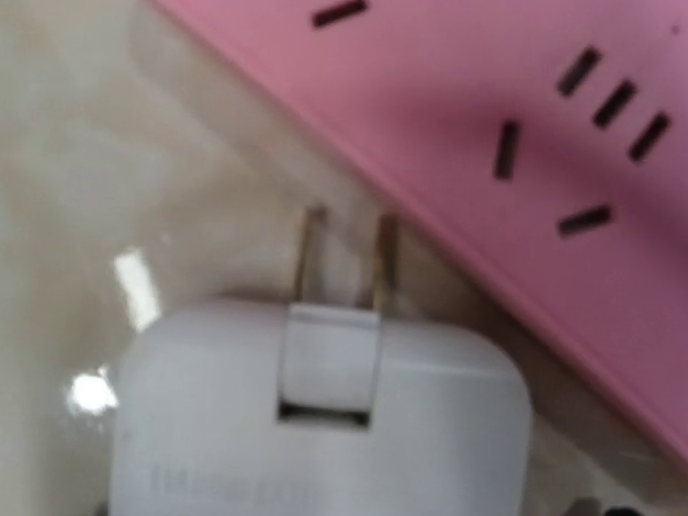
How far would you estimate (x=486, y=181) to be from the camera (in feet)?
0.22

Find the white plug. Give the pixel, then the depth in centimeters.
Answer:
(325, 423), 8.2 centimeters

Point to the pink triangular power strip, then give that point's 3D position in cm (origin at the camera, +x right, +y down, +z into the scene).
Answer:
[489, 126], at (1.8, -1.6, 6.6)

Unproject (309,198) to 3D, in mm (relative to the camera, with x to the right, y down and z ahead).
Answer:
(-6, -10, 96)

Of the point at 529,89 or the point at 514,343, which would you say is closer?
the point at 529,89

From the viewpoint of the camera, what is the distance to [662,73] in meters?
0.06

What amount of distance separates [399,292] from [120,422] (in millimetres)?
50

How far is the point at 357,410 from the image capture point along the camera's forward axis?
0.08 metres

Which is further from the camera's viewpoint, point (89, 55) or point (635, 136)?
point (89, 55)

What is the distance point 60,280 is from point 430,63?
0.240 feet

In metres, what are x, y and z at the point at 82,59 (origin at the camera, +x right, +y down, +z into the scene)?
(-0.049, -0.037, 0.096)

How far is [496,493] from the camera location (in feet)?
0.26

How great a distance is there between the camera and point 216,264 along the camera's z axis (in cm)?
9.5

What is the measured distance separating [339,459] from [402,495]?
1.1 centimetres

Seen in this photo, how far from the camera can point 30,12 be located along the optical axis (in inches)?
3.79

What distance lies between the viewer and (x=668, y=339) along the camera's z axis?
0.216 feet

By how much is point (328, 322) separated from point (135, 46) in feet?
0.20

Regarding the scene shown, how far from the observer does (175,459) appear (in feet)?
0.26
